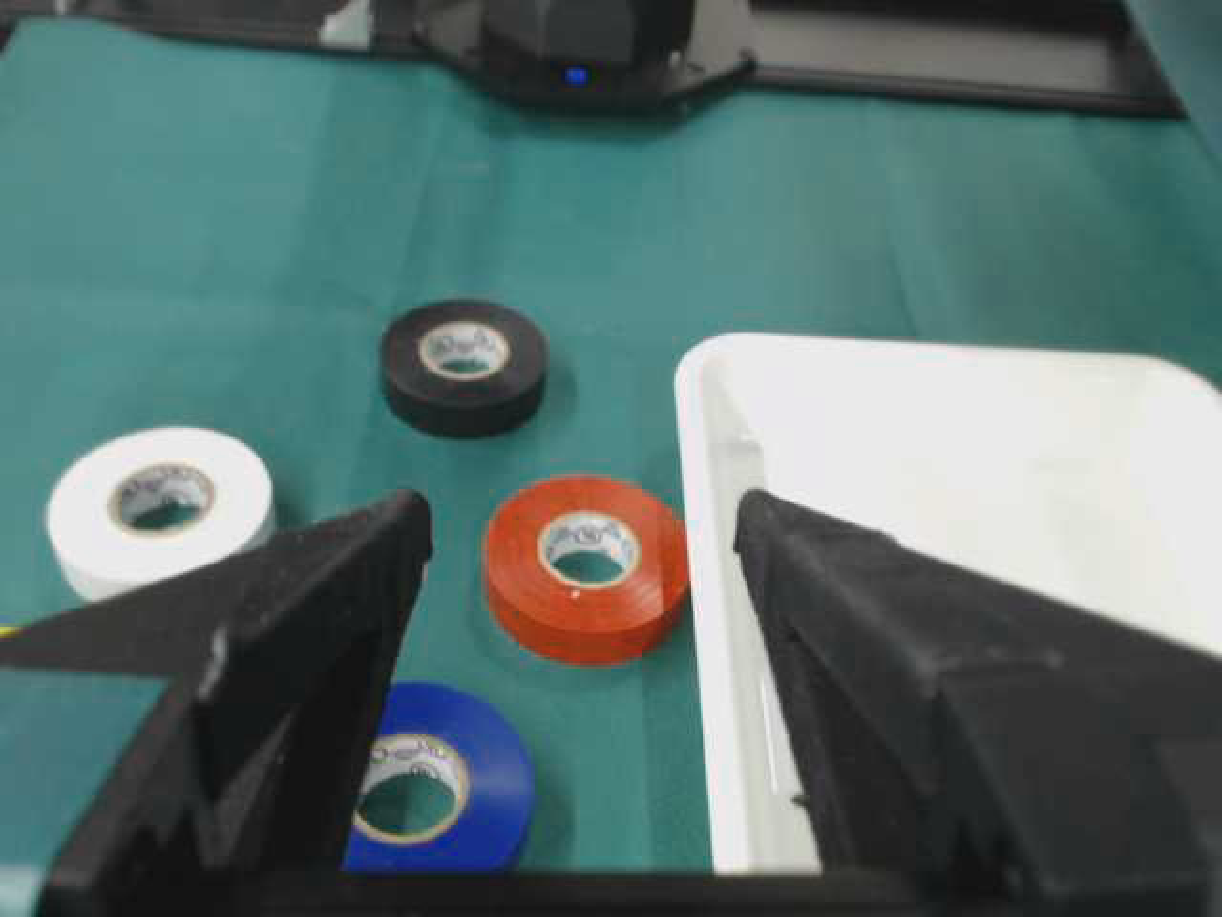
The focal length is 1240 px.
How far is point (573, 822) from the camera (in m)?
0.384
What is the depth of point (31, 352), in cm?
52.2
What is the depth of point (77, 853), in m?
0.078
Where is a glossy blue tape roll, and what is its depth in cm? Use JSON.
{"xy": [443, 734], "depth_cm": 38.3}
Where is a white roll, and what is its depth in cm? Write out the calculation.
Position in the image: (197, 476)
Edge pixels: (49, 539), (265, 467)
Size in pixels = √((265 − 49)² + (539 − 467)²) = 228 px
Actual size ≈ 7.7 cm
Distance from the camera = focal length × actual size ÷ size in pixels = 1240 × 7.7 ÷ 228 = 41.9 cm
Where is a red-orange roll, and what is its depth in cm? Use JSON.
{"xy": [566, 619], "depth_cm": 41.7}
